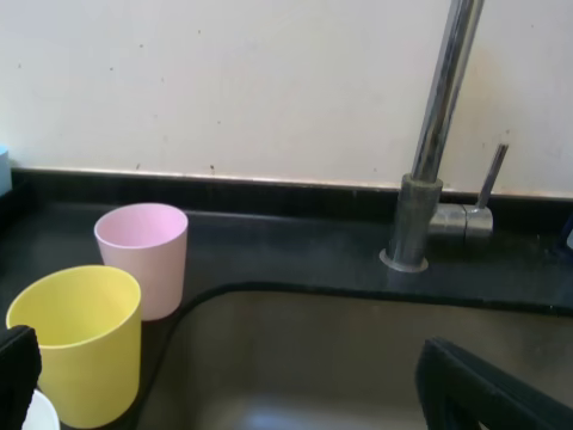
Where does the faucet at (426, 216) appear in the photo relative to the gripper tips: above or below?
above
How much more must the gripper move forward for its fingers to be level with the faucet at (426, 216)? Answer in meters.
0.256
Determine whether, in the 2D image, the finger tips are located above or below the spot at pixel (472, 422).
above
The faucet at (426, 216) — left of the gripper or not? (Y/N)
N
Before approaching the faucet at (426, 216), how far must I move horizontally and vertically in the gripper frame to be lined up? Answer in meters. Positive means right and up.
0.180, -0.100
